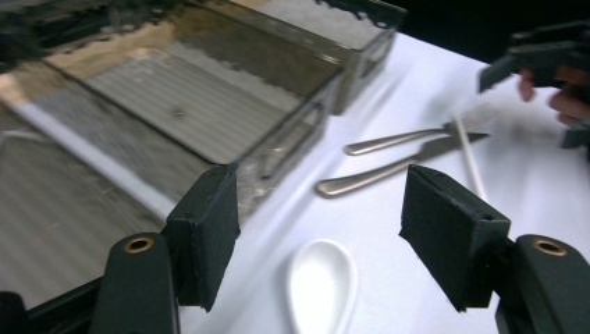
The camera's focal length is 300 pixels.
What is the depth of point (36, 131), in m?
0.26
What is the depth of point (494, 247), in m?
0.07
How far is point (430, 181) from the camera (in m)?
0.09
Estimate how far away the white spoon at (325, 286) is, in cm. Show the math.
True span: about 4.9 cm
Edges: (287, 286), (356, 286)
Apparent span = 356 - 287 = 69 px
Distance from the camera = focal length * true span / apparent span = 300 * 4.9 / 69 = 21.3 cm
